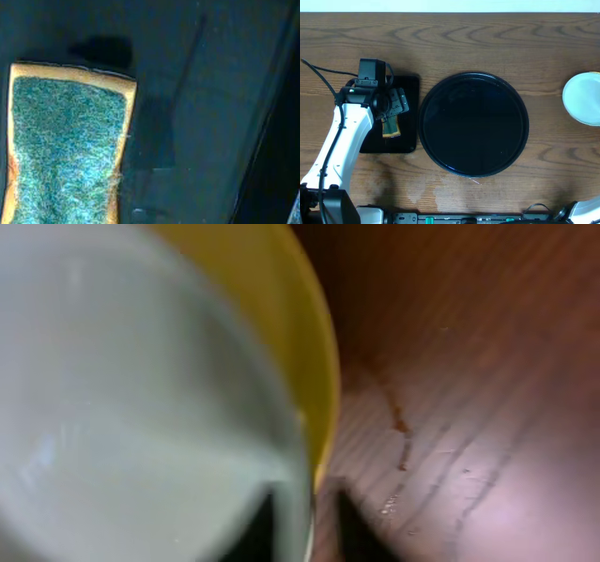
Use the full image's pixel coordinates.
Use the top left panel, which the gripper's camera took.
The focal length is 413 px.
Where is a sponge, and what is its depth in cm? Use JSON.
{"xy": [66, 170], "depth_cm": 17.4}
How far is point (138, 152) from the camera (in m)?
0.204
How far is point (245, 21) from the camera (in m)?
0.200
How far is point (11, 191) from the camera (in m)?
0.177
